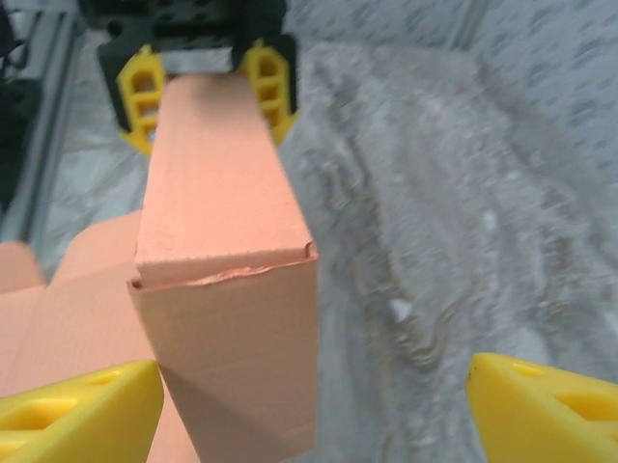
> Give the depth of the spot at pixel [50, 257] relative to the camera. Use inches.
12.2 inches from the camera.
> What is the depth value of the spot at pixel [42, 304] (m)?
Around 0.238 metres.
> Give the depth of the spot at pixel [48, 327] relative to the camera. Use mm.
I'd estimate 227 millimetres.
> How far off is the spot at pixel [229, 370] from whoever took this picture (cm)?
The depth is 9.7 centimetres.
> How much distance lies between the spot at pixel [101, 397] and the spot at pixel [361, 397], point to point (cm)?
~23.9 centimetres
